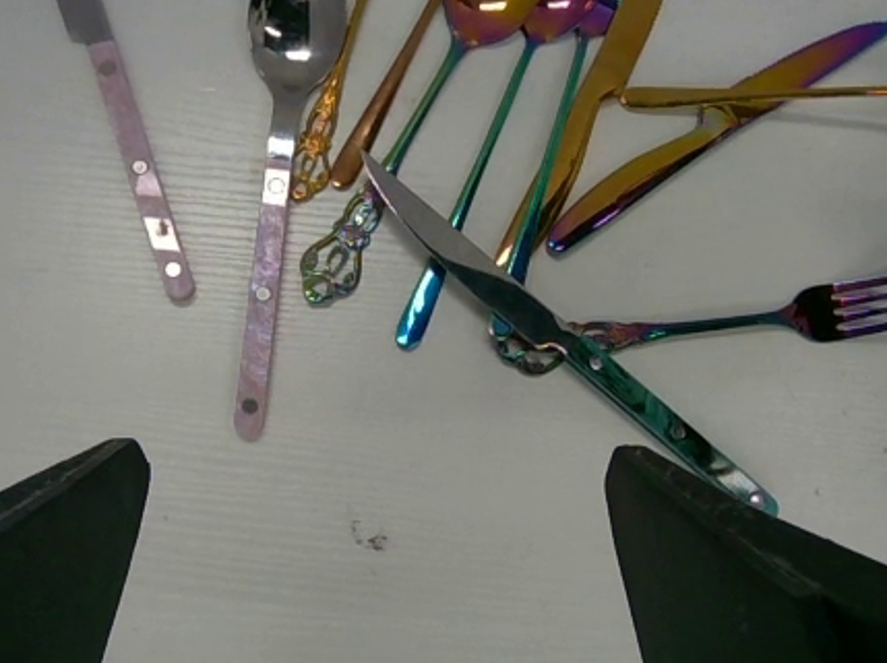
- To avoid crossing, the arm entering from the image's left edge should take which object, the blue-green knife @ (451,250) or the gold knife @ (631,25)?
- The blue-green knife
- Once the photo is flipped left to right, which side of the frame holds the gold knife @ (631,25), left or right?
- Left
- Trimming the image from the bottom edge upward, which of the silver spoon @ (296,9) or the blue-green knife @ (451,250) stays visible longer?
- The silver spoon
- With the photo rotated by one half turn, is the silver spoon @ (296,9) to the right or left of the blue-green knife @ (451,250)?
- Right
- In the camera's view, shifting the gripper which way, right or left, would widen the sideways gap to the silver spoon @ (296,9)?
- Right
